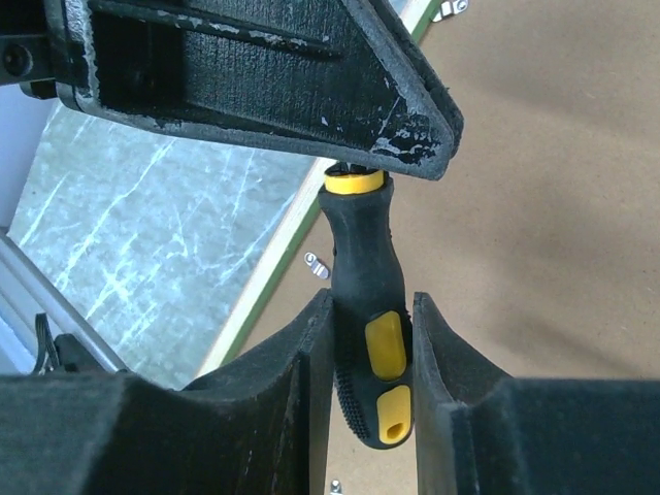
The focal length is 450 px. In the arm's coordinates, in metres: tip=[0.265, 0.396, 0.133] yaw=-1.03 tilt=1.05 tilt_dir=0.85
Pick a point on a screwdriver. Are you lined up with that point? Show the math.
Screwdriver: pixel (371, 317)
Spot straight below the gripper: (475, 298)
Gap right in the picture ≈ 0.009 m (as if seen from straight overhead; perspective puts the point's pixel left of the landing spot)
Gap up in the picture ≈ -0.005 m
Picture right, in the arm's axes = (cos(yaw), sin(yaw)) = (cos(-1.03), sin(-1.03)) = (0.515, -0.857)
Picture up, in the arm's axes = (-sin(yaw), cos(yaw)) = (0.857, 0.515)
Move = gap right * picture right + gap up * picture up = 0.009 * (0.515, -0.857) + (-0.005) * (0.857, 0.515) = (0.000, -0.010) m
New position = tip + move = (0.265, 0.396) + (0.000, -0.010) = (0.265, 0.386) m
Length of the move = sqrt(0.000^2 + (-0.010)^2) = 0.010 m
Lined up (within 0.02 m)? 0.010 < 0.02, so yes
